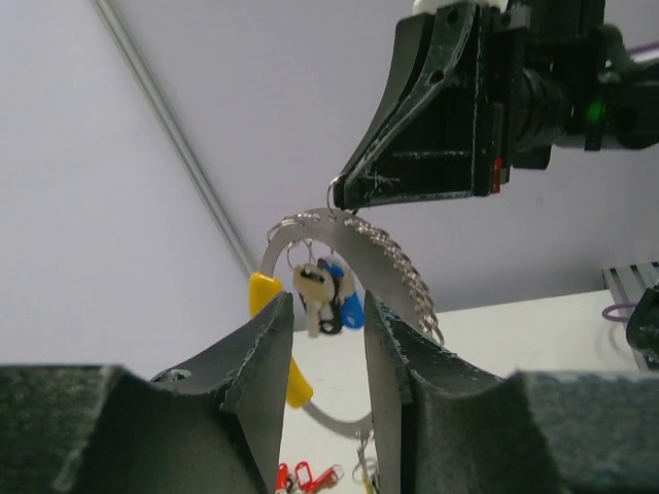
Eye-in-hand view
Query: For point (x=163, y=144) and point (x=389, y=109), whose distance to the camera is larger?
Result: point (x=163, y=144)
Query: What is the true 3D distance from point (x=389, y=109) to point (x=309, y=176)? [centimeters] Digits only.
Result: 60.9
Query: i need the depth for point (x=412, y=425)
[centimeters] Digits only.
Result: 6.1
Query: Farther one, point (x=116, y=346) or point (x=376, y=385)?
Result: point (x=116, y=346)
